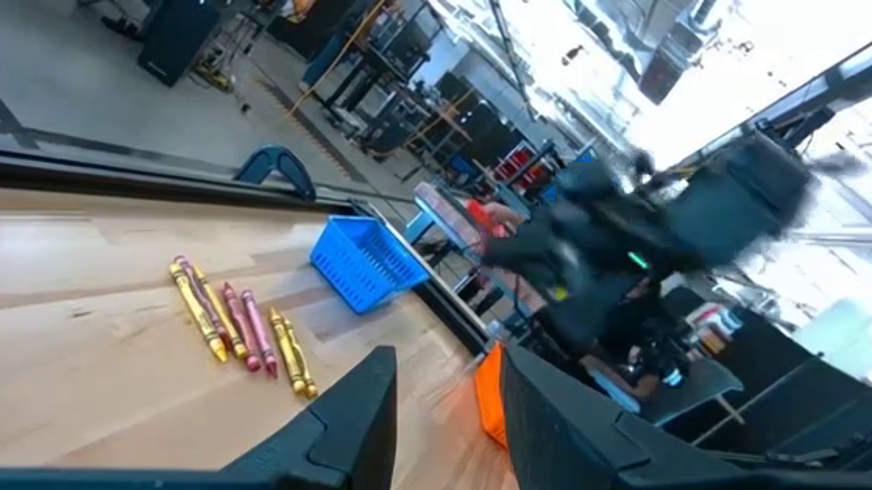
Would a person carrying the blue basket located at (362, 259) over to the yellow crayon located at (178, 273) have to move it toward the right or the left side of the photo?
left
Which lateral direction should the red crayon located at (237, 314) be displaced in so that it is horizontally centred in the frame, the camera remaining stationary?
right
